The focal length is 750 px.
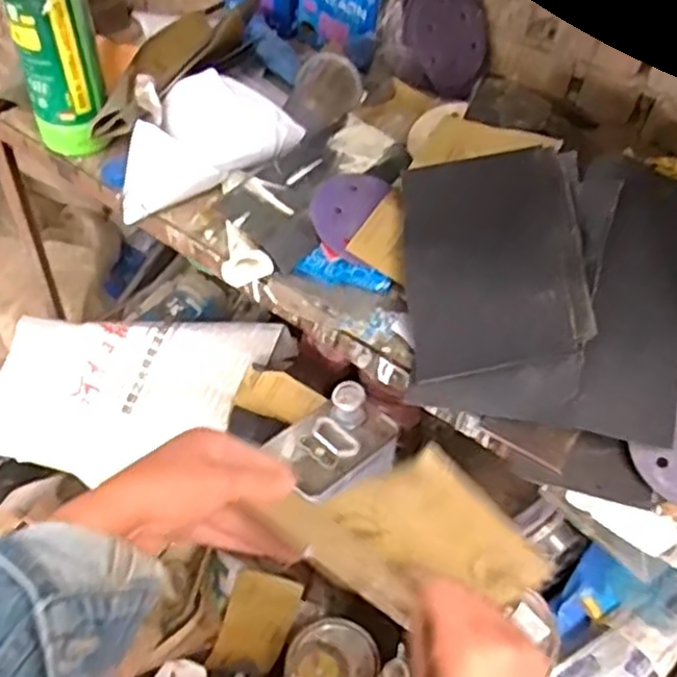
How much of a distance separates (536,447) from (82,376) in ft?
2.28

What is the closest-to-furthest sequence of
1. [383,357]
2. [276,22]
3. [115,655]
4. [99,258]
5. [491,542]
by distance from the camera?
[115,655], [491,542], [383,357], [276,22], [99,258]

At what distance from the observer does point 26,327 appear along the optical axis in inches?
42.45

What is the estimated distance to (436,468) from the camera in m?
0.61

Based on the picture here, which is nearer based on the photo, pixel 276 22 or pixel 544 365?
pixel 544 365

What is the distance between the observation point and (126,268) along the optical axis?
5.031ft

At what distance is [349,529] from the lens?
1.756ft

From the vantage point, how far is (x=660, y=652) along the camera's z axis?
910 millimetres

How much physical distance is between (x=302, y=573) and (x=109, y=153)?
97.4 centimetres

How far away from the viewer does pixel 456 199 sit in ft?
2.32

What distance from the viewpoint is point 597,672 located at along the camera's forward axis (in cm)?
89.9

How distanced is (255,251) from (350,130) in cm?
19.9

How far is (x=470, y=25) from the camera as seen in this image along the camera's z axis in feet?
3.14

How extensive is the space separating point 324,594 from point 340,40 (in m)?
1.01

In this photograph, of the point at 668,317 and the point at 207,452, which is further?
the point at 668,317

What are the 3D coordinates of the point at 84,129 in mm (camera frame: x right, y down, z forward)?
(-277, -228, 826)

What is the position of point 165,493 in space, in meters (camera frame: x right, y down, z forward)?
(-0.099, 0.089, 0.428)

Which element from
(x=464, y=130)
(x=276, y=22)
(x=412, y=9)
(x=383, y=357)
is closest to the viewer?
(x=383, y=357)

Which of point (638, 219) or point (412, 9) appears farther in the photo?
point (412, 9)

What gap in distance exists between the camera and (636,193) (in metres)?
0.67

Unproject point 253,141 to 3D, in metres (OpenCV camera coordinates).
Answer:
(-0.089, -0.207, 0.787)

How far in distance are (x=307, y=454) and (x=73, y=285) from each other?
2.166ft

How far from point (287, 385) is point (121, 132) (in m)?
0.45
